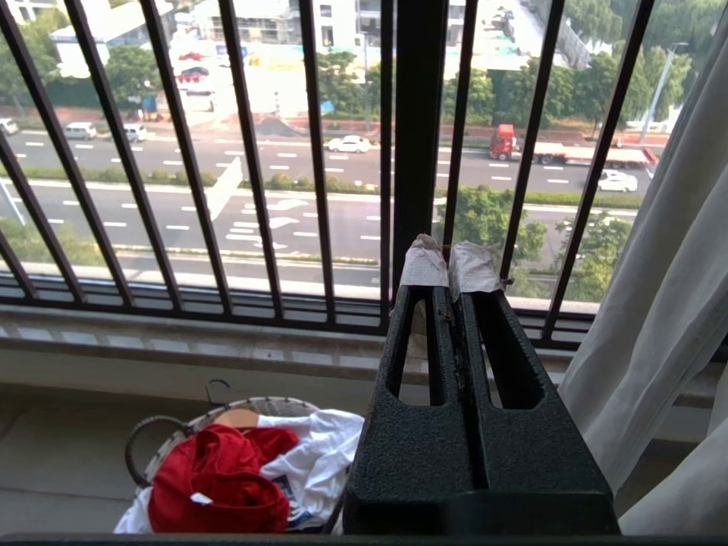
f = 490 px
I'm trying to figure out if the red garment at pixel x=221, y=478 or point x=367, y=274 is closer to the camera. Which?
red garment at pixel x=221, y=478
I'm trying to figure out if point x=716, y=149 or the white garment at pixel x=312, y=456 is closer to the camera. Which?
point x=716, y=149
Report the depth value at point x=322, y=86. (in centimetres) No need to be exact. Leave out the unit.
90
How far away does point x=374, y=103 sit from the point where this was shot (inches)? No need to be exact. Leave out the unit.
36
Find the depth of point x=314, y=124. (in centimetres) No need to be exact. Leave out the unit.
92
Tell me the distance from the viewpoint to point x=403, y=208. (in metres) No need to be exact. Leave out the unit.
1.04
